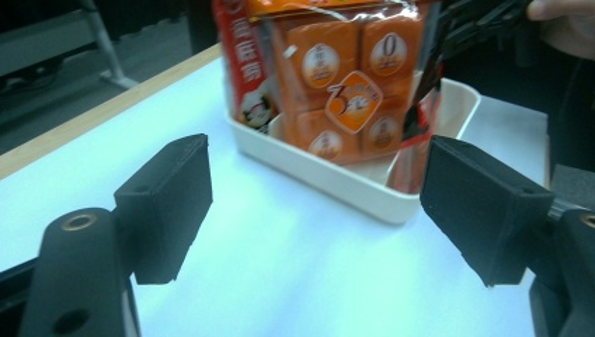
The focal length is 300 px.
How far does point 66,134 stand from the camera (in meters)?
0.410

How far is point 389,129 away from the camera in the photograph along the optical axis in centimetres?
32.0

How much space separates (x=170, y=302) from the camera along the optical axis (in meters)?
0.238

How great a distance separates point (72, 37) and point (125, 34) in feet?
2.334

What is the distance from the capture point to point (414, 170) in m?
0.255

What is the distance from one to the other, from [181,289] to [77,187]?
17.7cm

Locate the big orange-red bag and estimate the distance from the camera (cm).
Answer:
(337, 77), 27.7 cm

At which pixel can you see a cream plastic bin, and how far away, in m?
(351, 184), 0.276 m

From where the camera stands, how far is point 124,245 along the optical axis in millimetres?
73

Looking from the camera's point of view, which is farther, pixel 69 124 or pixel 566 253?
pixel 69 124

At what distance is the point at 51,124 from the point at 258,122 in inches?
63.03

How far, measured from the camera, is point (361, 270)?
0.260 m

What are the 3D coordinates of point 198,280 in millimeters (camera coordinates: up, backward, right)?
(-93, -251, -81)

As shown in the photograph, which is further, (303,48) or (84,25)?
(84,25)

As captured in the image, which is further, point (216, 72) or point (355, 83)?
point (216, 72)

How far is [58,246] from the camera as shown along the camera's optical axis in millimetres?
60

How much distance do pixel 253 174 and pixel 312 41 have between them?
154 millimetres

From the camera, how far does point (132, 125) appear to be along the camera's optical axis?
0.399 metres

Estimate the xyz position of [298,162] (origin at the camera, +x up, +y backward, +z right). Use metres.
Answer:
(0.006, -0.302, 0.002)
